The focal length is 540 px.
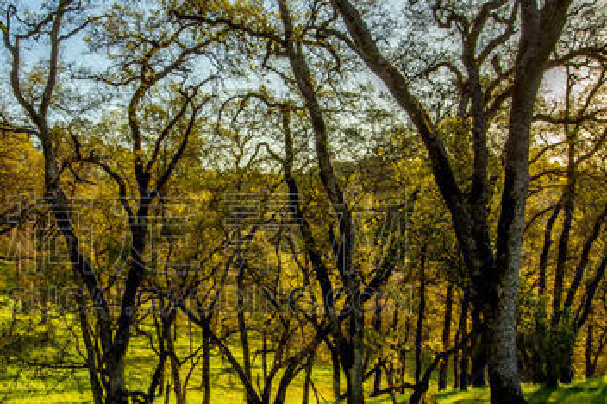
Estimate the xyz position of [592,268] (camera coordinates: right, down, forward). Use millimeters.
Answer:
(14472, 3710, 31088)

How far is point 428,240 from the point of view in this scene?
1634 cm

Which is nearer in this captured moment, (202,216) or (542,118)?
(542,118)

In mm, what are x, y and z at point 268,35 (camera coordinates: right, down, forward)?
(-950, -3718, 12922)

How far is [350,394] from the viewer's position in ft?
44.2

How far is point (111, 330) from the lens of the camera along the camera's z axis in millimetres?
13868

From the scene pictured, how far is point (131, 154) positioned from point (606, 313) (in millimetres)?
30992

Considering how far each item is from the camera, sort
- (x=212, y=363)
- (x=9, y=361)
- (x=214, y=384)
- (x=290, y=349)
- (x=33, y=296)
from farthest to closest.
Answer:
(x=212, y=363) > (x=214, y=384) > (x=290, y=349) > (x=33, y=296) > (x=9, y=361)

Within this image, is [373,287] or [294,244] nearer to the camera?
[373,287]

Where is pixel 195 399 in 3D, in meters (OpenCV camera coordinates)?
(-7.50, 13.59, 35.32)

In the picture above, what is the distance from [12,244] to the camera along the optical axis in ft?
49.5

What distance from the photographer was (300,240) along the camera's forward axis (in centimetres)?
1594

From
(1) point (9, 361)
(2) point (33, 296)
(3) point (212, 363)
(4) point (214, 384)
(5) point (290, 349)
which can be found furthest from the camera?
(3) point (212, 363)

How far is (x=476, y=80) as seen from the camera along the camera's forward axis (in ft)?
41.3

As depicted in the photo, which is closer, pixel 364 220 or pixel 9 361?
pixel 9 361

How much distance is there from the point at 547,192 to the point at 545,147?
6.88 metres

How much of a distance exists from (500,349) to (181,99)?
34.0 ft

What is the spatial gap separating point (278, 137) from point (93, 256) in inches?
275

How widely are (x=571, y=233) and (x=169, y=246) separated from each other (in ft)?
65.6

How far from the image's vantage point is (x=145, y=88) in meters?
14.6

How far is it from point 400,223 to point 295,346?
13.3 m

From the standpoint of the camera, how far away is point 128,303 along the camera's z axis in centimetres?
1362

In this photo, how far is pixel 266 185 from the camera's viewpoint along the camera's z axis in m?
18.3
